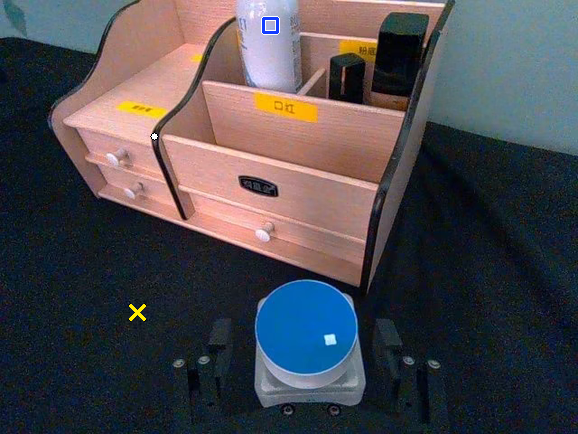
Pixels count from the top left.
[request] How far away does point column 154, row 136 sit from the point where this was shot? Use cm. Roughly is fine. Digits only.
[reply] 25
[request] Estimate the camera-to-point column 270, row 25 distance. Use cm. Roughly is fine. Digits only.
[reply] 24
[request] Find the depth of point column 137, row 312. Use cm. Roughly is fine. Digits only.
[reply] 26
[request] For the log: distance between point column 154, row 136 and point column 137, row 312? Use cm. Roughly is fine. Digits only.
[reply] 13
